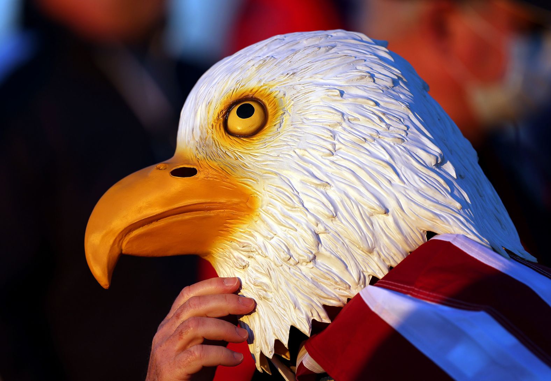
Prompt: Can you tell whether the bald eagle mask is broader than 100 mm? True or false?
Response: true

Prompt: Please, the length of the yellow beak? Tell me briefly.
Response: 146 mm end to end.

Prompt: Not the pixel distance, the real one: how far is the bald eagle mask at [303, 179] from the yellow beak at [165, 213]? Tell me briefly.
Response: About 120 mm apart.

Prompt: I'd like to know the width of the eagle eye. Tell me briefly.
Response: My estimate is 37 mm.

Prompt: How far is the bald eagle mask from where the picture was taken? Tell me briefly.
Response: 605 mm from the camera.

